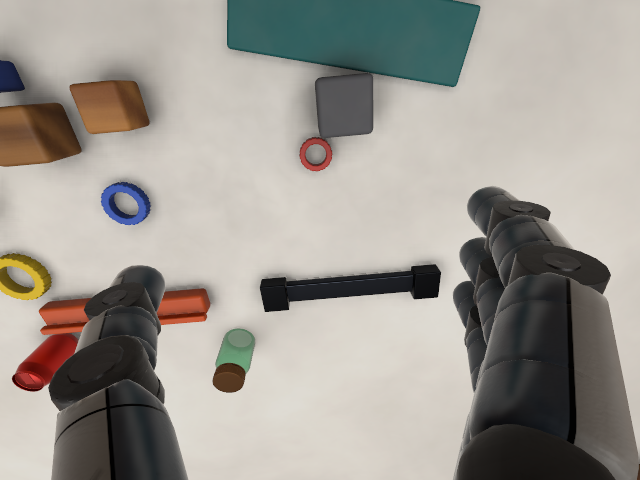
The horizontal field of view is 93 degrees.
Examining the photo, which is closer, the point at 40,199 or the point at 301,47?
the point at 301,47

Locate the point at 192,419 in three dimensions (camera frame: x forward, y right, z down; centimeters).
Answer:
(64.4, -27.2, 38.2)

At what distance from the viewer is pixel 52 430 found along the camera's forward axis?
2.121 feet

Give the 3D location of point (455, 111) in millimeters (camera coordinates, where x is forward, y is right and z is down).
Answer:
(379, 170, -161)

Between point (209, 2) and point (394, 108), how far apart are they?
0.770 feet

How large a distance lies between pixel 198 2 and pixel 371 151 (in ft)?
0.826

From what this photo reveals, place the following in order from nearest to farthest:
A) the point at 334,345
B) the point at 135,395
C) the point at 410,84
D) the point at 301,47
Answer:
the point at 135,395 < the point at 301,47 < the point at 410,84 < the point at 334,345

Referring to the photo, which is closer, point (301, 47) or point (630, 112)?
point (301, 47)

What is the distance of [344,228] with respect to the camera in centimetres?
44.9

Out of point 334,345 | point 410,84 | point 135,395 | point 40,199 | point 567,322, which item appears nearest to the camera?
point 567,322

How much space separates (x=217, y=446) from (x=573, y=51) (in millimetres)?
936

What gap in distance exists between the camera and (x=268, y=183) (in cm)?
41.4

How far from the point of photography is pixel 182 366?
0.571 metres

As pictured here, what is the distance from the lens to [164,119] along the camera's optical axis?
0.373 m

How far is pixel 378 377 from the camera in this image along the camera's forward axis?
0.602m

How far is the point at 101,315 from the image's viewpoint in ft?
0.330

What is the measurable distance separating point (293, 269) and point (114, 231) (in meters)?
0.266

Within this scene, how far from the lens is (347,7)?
0.321 metres

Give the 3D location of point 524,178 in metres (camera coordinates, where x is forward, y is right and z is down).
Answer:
(0.422, 0.286, -0.086)

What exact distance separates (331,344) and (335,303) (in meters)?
0.095

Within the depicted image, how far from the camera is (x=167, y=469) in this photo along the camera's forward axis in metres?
0.061

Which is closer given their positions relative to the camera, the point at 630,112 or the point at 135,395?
the point at 135,395

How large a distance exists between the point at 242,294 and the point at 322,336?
16.4 cm
